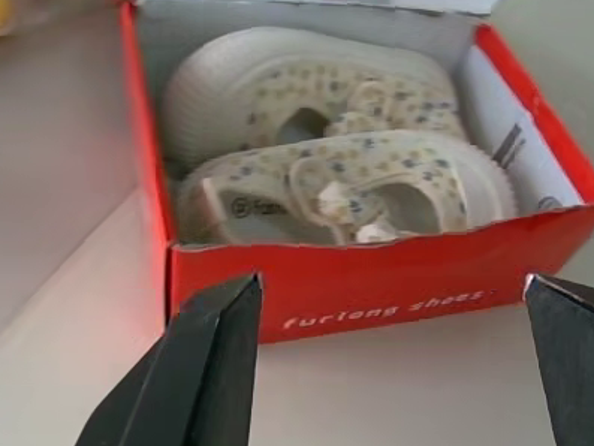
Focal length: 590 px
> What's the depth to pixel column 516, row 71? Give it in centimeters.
The camera is 29.9 cm from pixel column 516, row 71.
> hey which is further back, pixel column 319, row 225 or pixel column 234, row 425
I think pixel column 319, row 225.
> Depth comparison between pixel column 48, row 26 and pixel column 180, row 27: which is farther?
Looks like pixel column 48, row 26.
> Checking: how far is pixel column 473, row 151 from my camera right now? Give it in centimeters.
Somewhere near 27.5 cm.
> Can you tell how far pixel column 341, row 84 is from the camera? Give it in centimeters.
Close to 30.2 cm.
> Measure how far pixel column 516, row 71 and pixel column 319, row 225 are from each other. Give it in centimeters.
Looks like 13.9 cm.
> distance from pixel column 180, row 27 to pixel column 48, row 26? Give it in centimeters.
Just about 10.1 cm.
